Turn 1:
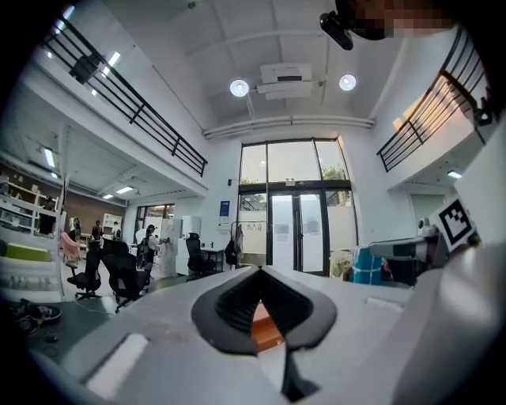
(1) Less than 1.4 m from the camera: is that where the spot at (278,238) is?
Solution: No
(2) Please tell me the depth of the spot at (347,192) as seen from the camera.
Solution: 2.98 m
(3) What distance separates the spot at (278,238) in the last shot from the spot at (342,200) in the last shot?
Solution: 2.10 m
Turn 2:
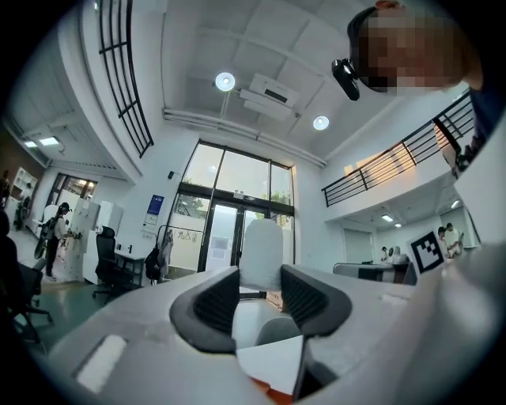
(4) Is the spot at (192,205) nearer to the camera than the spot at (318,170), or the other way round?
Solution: The spot at (192,205)
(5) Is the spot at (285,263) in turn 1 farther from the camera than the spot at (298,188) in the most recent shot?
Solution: No
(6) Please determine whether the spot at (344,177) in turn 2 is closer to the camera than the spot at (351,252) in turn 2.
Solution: Yes
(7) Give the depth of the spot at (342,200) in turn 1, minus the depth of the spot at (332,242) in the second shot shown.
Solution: -0.56 m
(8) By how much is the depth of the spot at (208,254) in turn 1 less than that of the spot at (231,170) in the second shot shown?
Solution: 0.69 m
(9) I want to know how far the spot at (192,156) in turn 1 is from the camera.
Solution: 3.13 m
